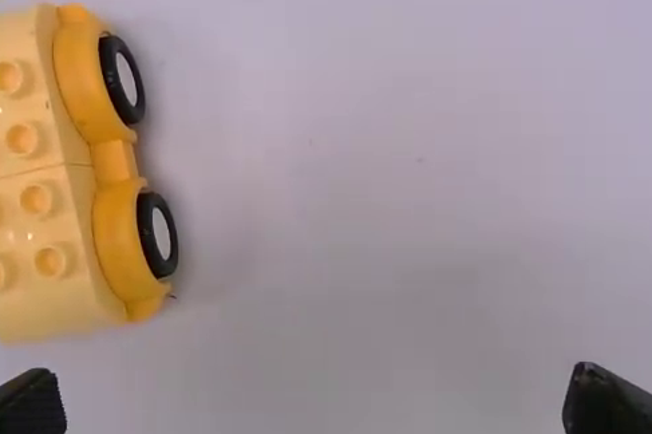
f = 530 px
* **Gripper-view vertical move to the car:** up
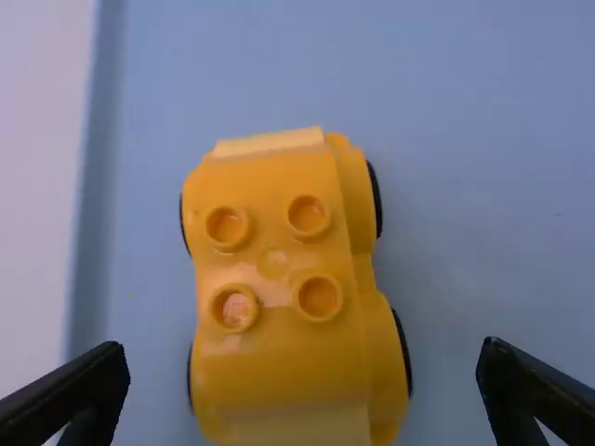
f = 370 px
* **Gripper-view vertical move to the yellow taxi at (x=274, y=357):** up
